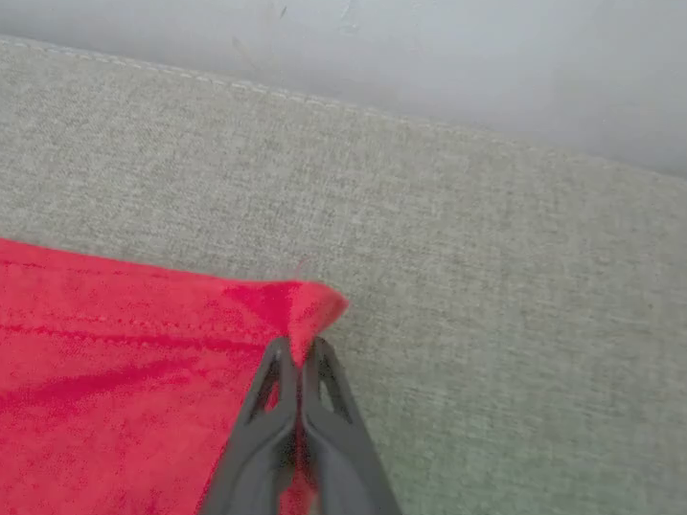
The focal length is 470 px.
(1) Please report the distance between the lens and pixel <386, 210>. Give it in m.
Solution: About 0.16 meters
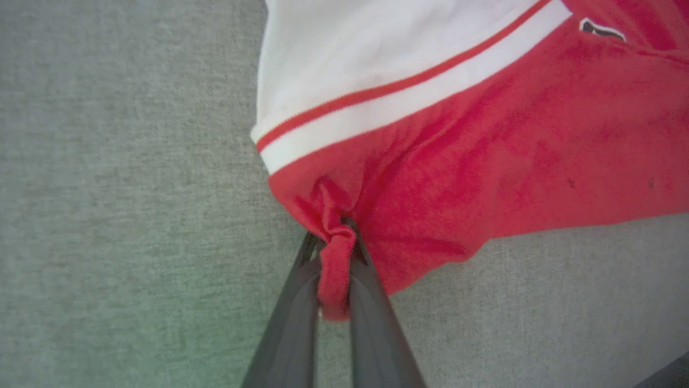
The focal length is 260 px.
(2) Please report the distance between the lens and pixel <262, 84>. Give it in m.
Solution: About 0.09 meters
